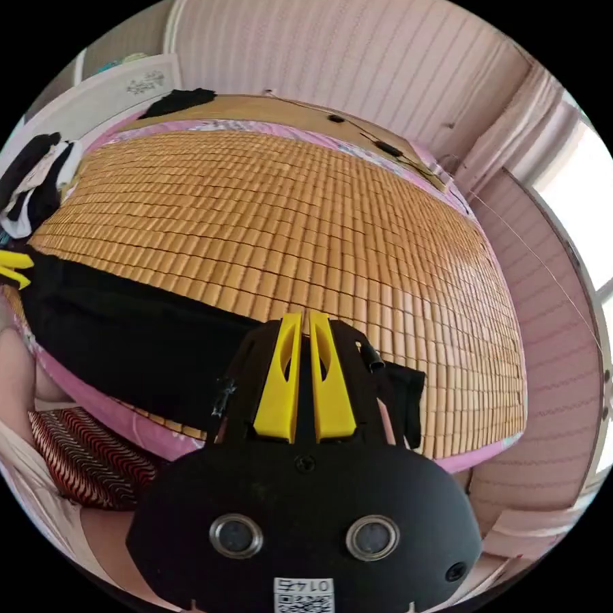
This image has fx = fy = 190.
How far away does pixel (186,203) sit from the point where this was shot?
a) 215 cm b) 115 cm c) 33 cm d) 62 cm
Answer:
c
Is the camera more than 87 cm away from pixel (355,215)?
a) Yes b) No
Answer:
b
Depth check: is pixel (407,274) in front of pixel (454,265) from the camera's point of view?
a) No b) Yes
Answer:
b
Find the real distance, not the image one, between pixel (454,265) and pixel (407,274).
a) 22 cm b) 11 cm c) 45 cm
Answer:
a
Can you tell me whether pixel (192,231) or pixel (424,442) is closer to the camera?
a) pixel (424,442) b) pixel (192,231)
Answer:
a
